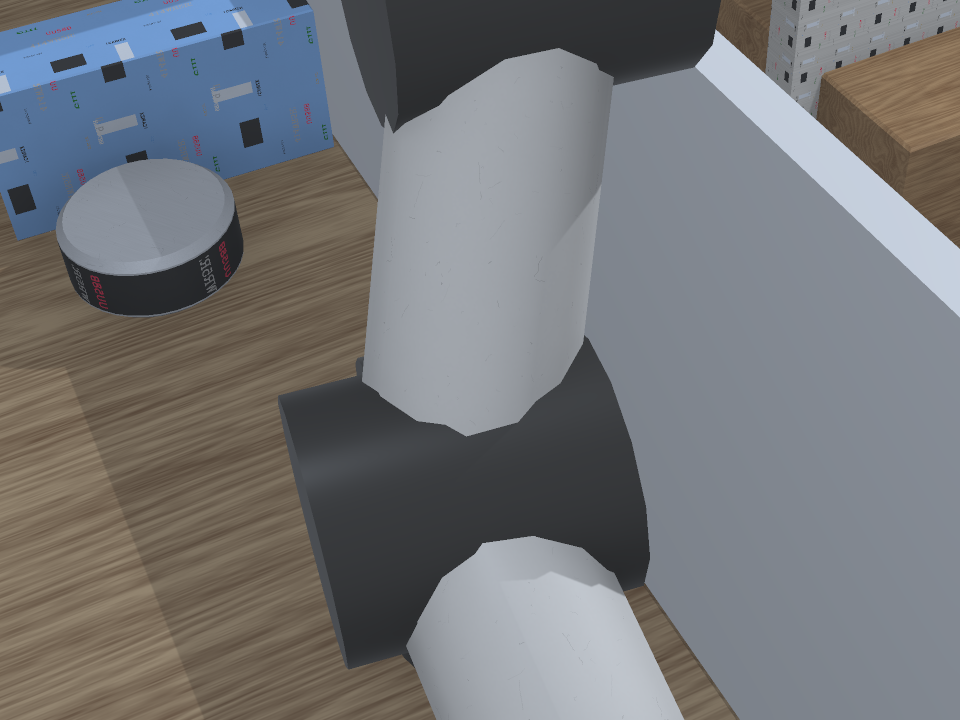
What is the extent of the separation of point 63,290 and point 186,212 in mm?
75

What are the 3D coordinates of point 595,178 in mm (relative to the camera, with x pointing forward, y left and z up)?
(301, -23, 36)

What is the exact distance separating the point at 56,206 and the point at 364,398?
49.3 cm

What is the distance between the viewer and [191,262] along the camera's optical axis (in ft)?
2.27

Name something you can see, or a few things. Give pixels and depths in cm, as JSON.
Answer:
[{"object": "can", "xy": [150, 237], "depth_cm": 69.7}]

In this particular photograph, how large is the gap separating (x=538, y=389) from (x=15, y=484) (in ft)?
1.32

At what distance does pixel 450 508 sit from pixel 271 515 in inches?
13.37

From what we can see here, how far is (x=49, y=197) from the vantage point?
0.75 metres

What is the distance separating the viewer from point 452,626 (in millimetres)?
292

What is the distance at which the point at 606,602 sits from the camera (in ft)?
0.97

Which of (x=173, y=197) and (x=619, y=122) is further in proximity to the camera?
(x=173, y=197)

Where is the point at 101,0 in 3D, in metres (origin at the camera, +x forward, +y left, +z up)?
(0.915, 0.231, 0.219)

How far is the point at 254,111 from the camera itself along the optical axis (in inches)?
29.99

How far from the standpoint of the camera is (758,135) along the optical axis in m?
0.54

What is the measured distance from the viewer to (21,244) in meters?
0.75

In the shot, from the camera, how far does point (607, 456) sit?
29.8cm

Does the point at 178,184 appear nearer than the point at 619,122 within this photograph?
No

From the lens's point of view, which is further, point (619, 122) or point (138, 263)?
point (138, 263)
